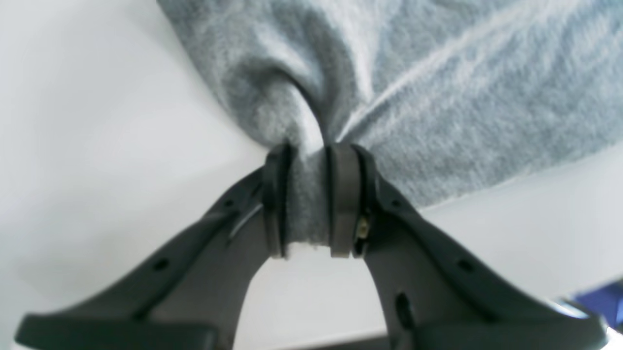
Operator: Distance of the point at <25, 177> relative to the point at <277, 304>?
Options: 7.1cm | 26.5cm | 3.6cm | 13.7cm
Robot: 13.7cm
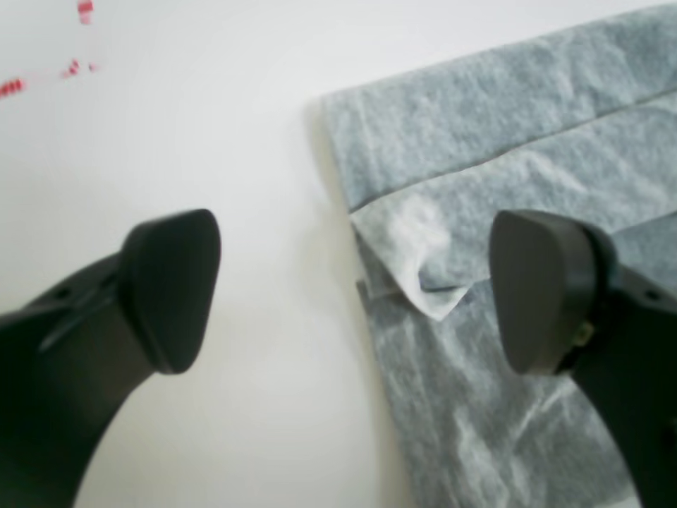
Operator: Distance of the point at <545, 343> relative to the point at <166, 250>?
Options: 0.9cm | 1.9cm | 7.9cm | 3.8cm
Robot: 7.9cm
